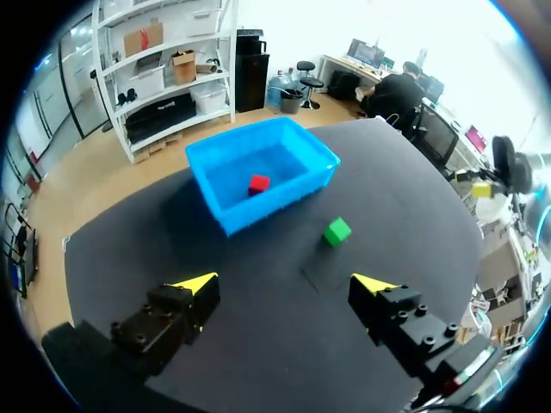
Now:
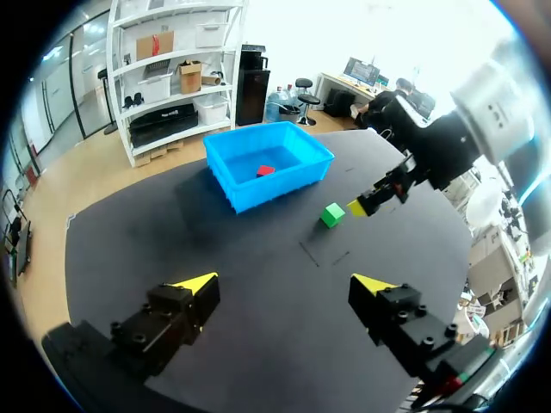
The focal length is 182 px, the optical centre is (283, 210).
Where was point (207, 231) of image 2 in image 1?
[198, 257]
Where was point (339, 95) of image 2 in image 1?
[343, 77]
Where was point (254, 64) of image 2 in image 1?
[252, 49]
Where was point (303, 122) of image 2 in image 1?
[306, 106]
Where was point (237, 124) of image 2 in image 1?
[237, 111]
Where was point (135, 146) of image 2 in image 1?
[133, 142]
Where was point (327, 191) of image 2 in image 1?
[332, 201]
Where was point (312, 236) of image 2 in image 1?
[314, 259]
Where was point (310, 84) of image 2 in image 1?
[312, 67]
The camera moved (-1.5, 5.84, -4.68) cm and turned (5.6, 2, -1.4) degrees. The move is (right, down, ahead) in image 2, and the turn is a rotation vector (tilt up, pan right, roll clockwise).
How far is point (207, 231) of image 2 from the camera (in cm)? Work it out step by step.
In image 1: (198, 257)
Lens distortion: too large to triangulate
Depth by eye ≈ 28.3 cm
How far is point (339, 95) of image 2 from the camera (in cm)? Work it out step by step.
In image 1: (343, 77)
Lens distortion: too large to triangulate
Depth by eye ≈ 227.0 cm
